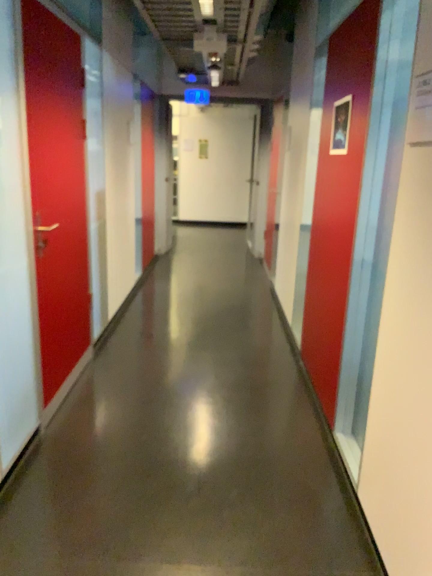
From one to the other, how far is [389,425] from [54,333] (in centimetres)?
174

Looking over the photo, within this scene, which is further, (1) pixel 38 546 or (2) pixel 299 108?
(2) pixel 299 108

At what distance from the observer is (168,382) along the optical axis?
3123 mm

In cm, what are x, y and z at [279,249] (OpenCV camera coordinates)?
(63, -31, 479)

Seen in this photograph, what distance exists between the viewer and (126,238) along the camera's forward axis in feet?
14.6

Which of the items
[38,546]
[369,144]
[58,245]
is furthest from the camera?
[58,245]

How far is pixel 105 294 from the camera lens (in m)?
3.88

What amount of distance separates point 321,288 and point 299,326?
100 cm

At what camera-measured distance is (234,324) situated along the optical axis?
13.9 ft

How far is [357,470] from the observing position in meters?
2.03

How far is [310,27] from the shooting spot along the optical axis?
4055mm

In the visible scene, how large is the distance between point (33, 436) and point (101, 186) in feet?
5.88

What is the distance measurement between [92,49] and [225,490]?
264 centimetres

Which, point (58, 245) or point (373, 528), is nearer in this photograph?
point (373, 528)

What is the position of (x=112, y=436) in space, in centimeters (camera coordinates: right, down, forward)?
(-53, 80, 250)

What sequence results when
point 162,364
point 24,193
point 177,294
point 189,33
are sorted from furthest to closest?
point 177,294
point 189,33
point 162,364
point 24,193

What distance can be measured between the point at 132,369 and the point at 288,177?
2386 millimetres

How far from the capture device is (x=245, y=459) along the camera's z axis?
2.37m

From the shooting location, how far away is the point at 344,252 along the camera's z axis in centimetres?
259

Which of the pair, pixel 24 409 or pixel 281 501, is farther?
pixel 24 409

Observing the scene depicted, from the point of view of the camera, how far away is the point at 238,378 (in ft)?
10.6

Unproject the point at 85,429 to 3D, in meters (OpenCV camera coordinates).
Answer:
(-0.68, 0.78, 2.55)

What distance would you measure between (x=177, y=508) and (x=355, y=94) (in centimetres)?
206
